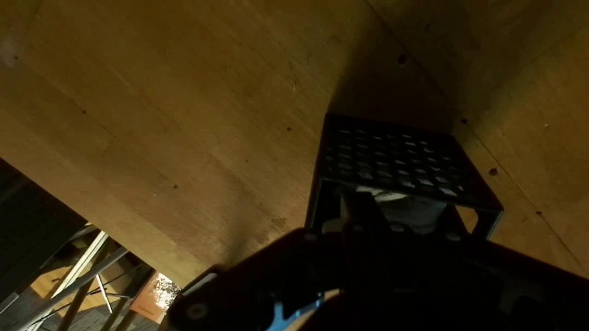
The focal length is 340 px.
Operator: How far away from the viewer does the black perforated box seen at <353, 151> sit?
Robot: 10.7 in.
